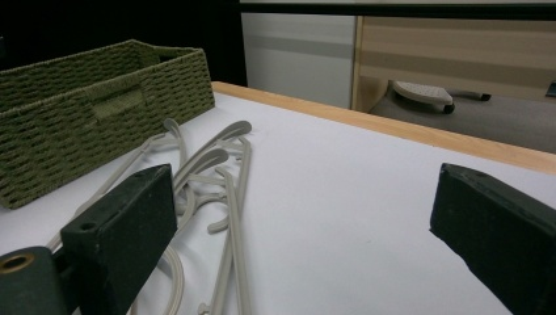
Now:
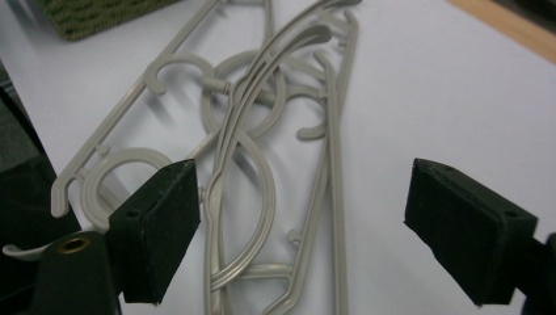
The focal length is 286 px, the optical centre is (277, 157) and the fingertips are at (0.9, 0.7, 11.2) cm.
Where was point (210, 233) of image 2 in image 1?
out of view
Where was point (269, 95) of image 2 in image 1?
[182, 206]
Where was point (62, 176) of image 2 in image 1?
out of view
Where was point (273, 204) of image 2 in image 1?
[181, 285]
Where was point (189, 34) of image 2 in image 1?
[117, 178]
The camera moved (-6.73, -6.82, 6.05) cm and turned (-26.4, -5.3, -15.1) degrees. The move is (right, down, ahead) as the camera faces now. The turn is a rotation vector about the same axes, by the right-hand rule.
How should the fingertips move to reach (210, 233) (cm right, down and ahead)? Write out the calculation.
Match in image 1: out of view, so can't triangulate
Depth by eye ~ 20.0 cm
Right of the camera = (x - centre x) * depth / focal length = (210 - 277) * 20.0 / 286 = -4.7 cm
Down from the camera = (y - centre y) * depth / focal length = (233 - 157) * 20.0 / 286 = 5.3 cm
Offset = (right, down, depth) - fingertips = (-4.7, 5.3, 20.0) - (0.9, 0.7, 11.2) = (-5.6, 4.6, 8.8) cm
Between the fingers? no
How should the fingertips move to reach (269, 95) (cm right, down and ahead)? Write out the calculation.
Match in image 1: (182, 206)
Lens distortion: small
Corrected for the turn = (182, 206) rotated by (26.4, 5.3, 15.1) degrees = (215, 49)
Parallax in x = 215 - 269 = -54 px
Pixels from centre = 215 - 277 = -62 px
Depth = (focal length * move right - pixels from centre * move ahead) / parallax = (286 * (-6.73) - (-62) * 6.05) / (-54) = (-1924.78 - (-375.1)) / (-54) = -1549.68 / (-54) = 28.7 cm
Right of the camera = (x - centre x) * depth / focal length = (269 - 277) * 28.7 / 286 = -0.8 cm
Down from the camera = (y - centre y) * depth / focal length = (95 - 157) * 28.7 / 286 = -6.2 cm
Offset = (right, down, depth) - fingertips = (-0.8, -6.2, 28.7) - (0.9, 0.7, 11.2) = (-1.7, -6.9, 17.5) cm
Between the fingers? no
